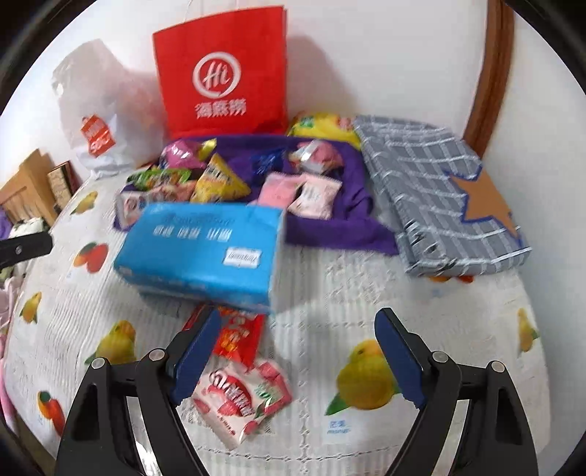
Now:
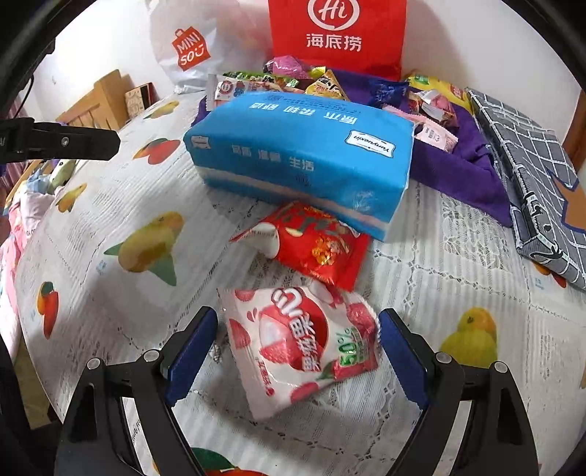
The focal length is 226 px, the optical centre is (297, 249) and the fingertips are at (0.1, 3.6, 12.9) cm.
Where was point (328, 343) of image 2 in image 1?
[252, 396]
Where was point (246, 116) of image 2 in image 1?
[152, 244]
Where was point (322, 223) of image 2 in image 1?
[226, 320]
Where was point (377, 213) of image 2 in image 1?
[260, 303]
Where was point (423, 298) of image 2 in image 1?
[315, 347]
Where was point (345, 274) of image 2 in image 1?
[248, 352]
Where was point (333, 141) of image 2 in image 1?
[214, 264]
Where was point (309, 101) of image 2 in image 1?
[195, 218]
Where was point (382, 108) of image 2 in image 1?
[262, 186]
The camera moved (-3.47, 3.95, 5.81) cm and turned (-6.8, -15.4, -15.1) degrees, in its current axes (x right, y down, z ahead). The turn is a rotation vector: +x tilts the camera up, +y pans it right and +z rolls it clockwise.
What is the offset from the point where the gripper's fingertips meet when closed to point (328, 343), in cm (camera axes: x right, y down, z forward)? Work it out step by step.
Same point in image 1: (252, 396)
Lens distortion: too large to triangulate
Depth ≈ 9.3 cm
Right of the camera ≈ 1.3 cm
Down from the camera ≈ 4.1 cm
Offset = (right, down, depth) - fingertips = (1.3, 4.1, 9.3) - (0.1, 3.6, 12.9) = (1.2, 0.5, -3.6) cm
Would the fingertips close on that exact spot? maybe
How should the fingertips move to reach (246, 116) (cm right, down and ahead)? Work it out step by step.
Same point in image 1: (152, 244)
Lens distortion: too large to triangulate
Depth ≈ 13.2 cm
Right of the camera ≈ -3.5 cm
Down from the camera ≈ -9.1 cm
Offset = (right, down, depth) - fingertips = (-3.5, -9.1, 13.2) - (0.1, 3.6, 12.9) = (-3.6, -12.7, 0.3) cm
Would the fingertips close on that exact spot? no
